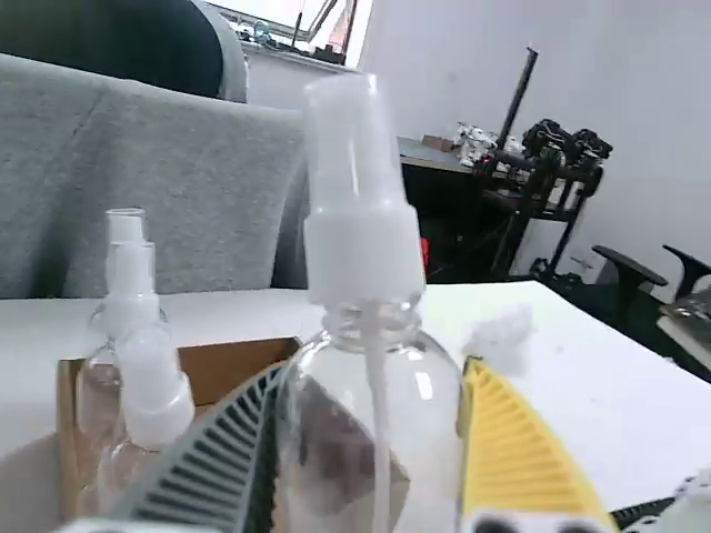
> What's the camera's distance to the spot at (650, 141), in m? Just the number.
2.207
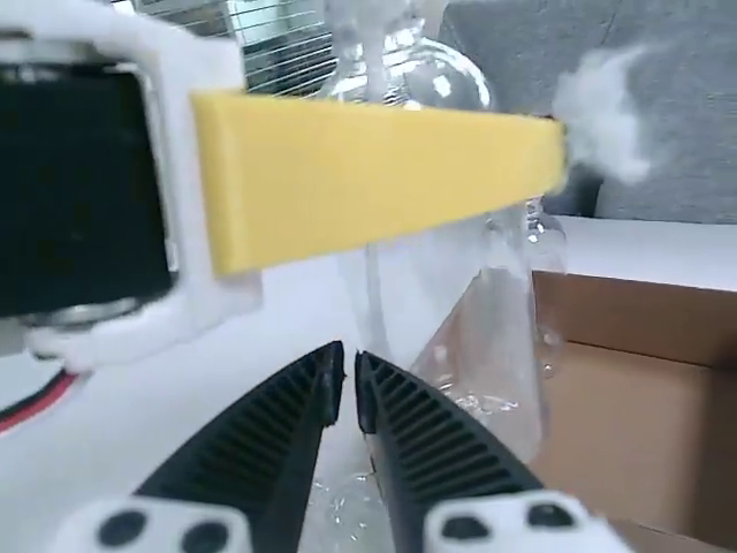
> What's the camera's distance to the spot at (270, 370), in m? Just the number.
0.379
